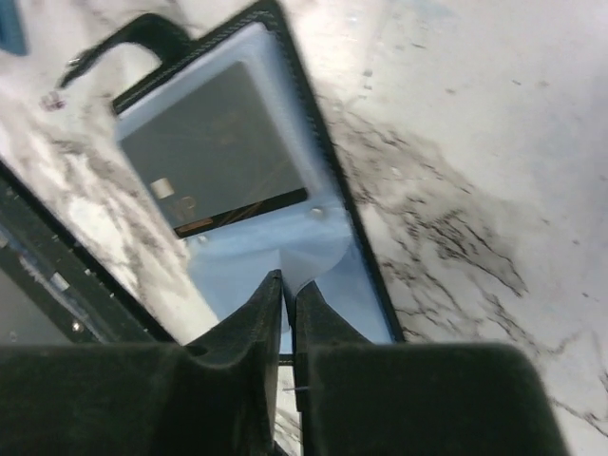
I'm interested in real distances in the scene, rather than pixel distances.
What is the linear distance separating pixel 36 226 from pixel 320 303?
0.289m

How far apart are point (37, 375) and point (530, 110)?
0.125 metres

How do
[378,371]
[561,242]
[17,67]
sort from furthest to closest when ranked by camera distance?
[17,67] > [561,242] > [378,371]

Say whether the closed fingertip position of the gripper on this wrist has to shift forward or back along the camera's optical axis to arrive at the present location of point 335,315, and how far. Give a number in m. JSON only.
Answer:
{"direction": "back", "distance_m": 0.052}

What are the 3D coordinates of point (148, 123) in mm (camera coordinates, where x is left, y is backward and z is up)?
(66, -153, 45)

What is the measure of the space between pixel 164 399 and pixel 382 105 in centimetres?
11.3

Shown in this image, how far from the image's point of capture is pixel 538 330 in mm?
135

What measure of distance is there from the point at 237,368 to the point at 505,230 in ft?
0.343

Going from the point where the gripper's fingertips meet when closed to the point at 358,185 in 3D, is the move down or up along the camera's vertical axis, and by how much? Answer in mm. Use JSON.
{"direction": "up", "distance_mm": 37}

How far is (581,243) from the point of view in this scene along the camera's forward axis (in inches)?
4.55

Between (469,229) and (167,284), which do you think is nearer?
(469,229)

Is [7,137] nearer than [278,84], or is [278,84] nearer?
[278,84]

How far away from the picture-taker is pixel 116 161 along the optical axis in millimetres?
206

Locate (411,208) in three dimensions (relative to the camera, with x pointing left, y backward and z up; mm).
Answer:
(-38, -137, 8)

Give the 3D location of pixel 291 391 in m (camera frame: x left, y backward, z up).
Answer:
(0.010, -0.226, -0.098)

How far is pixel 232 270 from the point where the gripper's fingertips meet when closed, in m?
0.043

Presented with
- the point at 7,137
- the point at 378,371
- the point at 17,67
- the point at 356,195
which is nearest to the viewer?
the point at 378,371

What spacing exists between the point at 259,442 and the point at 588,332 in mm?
117

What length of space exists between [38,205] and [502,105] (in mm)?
311

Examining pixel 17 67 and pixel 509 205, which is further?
pixel 17 67

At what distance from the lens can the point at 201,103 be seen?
0.455 feet

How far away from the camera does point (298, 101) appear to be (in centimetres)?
13.5

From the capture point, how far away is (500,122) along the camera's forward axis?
11.1cm

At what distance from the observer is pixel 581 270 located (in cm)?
11.9

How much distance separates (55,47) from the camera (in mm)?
189

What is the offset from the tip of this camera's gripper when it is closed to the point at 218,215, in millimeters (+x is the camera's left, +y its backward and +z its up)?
(33, -14, 26)

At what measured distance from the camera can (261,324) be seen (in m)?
0.092
